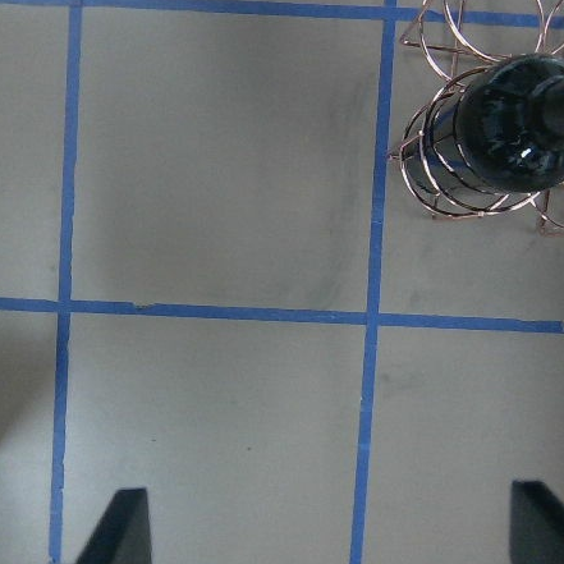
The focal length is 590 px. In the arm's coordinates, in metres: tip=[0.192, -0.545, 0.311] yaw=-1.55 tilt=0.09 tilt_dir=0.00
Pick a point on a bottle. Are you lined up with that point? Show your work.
Bottle: pixel (524, 125)
Spot straight below the gripper: (297, 351)
Error right in the image: about 0.104 m
Error up in the image: about 0.128 m
Image right, in the arm's axes = (cos(yaw), sin(yaw)) = (cos(-1.55), sin(-1.55)) = (0.021, -1.000)
Image up, in the arm's axes = (-sin(yaw), cos(yaw)) = (1.000, 0.021)
Move = error right * image right + error up * image up = 0.104 * (0.021, -1.000) + 0.128 * (1.000, 0.021) = (0.130, -0.101) m
New position = tip + move = (0.192, -0.545) + (0.130, -0.101) = (0.322, -0.646) m
Length of the move = sqrt(0.130^2 + (-0.101)^2) = 0.165 m
Lined up (within 0.02 m)? 0.165 >= 0.02, so no
